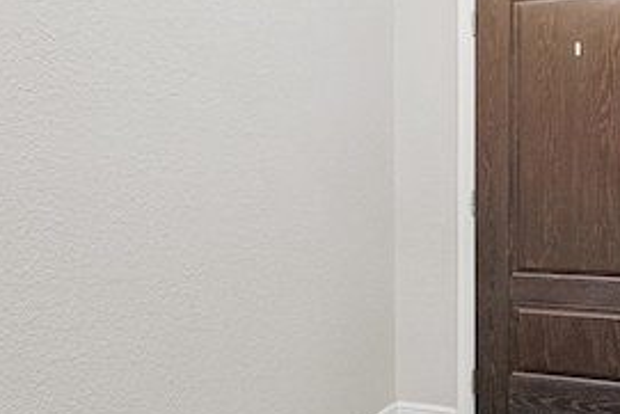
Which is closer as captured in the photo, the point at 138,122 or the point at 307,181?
the point at 138,122

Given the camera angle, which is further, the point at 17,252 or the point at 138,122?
the point at 138,122

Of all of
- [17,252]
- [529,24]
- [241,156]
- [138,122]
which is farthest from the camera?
[529,24]

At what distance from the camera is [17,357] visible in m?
1.44

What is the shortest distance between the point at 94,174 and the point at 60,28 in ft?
1.03

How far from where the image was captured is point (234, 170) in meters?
2.00

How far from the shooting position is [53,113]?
1.50m

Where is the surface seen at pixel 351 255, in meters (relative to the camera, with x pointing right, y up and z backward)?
(0.17, -0.18, -2.63)

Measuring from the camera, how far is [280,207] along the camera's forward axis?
2.20 metres

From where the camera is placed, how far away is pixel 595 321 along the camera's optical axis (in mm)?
2593

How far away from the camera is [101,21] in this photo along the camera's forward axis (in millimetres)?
1603

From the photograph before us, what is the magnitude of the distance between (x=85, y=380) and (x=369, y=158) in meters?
1.49

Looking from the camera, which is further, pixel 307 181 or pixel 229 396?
pixel 307 181

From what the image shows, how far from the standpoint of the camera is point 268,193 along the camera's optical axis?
84.6 inches

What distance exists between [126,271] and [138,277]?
4 cm

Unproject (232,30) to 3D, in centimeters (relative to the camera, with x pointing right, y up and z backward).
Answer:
(-21, 50, -199)

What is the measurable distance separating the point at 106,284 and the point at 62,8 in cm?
60

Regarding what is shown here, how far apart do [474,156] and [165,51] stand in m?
1.50

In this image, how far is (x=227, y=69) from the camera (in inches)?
77.7

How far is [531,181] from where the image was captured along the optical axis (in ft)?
8.90

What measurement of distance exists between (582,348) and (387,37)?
1.53 metres

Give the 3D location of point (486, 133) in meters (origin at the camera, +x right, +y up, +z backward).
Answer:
(0.75, 0.31, -2.80)

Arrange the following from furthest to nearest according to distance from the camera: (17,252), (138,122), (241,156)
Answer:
(241,156) > (138,122) > (17,252)
